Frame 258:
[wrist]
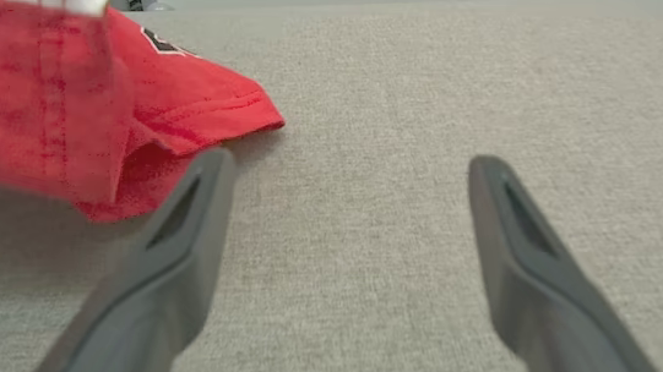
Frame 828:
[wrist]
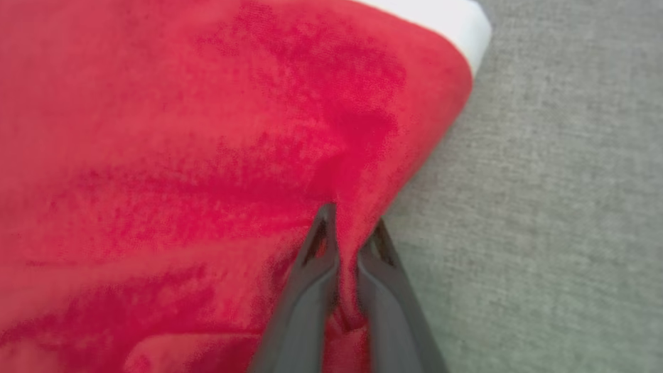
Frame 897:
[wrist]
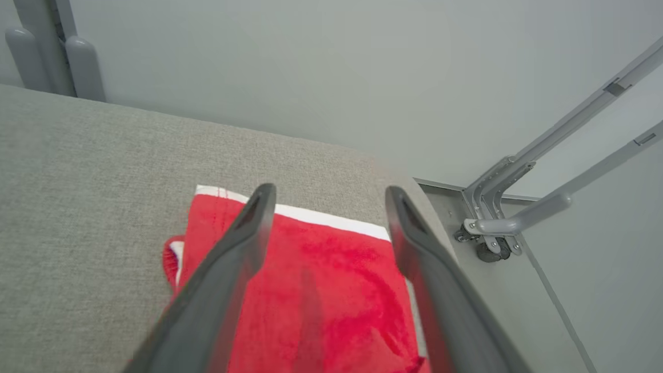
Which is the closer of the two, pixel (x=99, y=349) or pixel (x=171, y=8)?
pixel (x=99, y=349)

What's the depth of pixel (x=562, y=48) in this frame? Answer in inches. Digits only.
20.5

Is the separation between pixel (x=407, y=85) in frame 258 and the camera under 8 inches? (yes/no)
no

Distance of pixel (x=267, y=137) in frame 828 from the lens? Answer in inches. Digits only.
4.1

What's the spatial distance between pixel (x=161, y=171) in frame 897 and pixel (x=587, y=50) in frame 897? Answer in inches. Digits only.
30.2

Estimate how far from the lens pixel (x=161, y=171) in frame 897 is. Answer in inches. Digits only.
7.7

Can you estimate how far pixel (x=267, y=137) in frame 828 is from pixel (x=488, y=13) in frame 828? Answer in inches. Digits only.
3.3

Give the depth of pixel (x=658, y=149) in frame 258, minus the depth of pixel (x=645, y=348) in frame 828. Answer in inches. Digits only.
7.5

